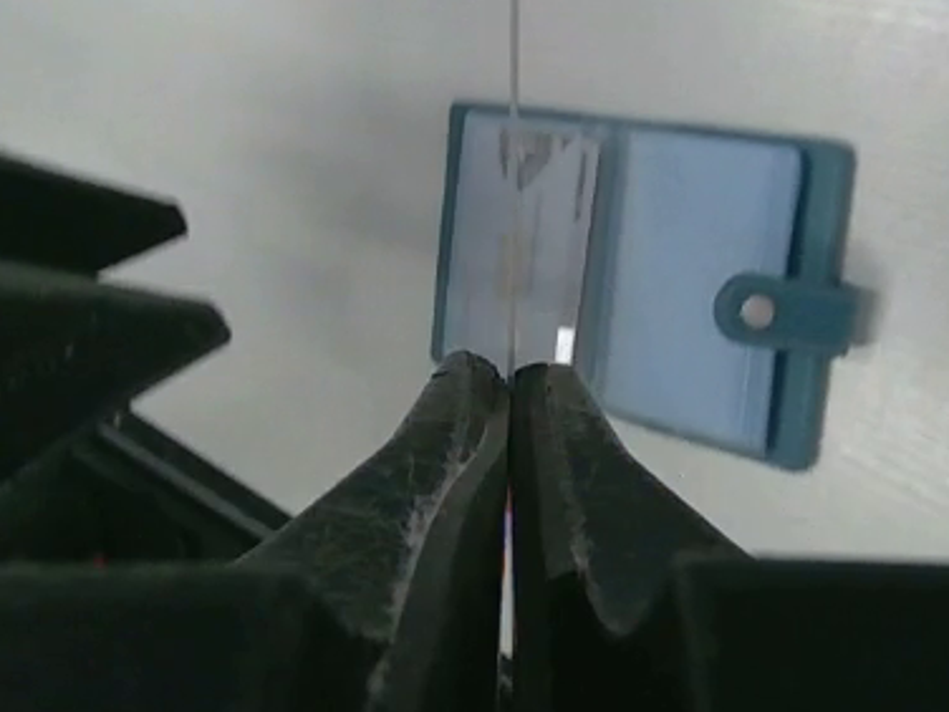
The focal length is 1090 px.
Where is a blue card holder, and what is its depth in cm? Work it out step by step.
Position in the image: (652, 261)
Opposite edges: (631, 420), (663, 124)
Apparent size = sqrt((663 - 631)^2 + (420 - 124)^2) = 298 px
Actual size ≈ 10.1 cm
Depth = focal length * actual size / apparent size = 1090 * 10.1 / 298 = 36.9 cm
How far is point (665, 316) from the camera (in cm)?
36.3
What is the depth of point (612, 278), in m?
0.374
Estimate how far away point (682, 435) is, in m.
0.363
